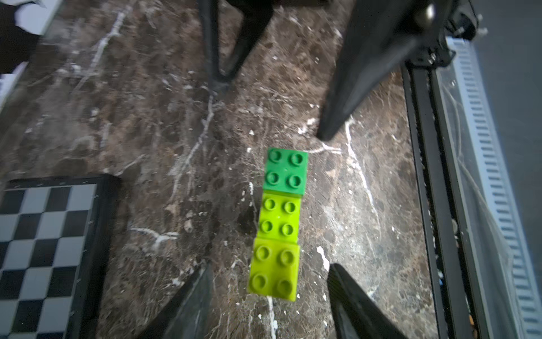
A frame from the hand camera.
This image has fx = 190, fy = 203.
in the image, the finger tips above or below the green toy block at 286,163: below
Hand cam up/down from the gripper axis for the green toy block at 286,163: up
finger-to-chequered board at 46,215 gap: 33 cm
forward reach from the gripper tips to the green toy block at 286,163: 7 cm
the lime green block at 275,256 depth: 12 cm
